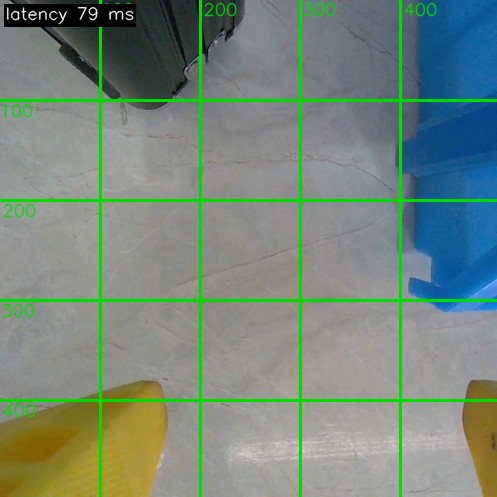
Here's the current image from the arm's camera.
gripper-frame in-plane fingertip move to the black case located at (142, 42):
2 in left, then 3 in up
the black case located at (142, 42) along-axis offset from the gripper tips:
2 in
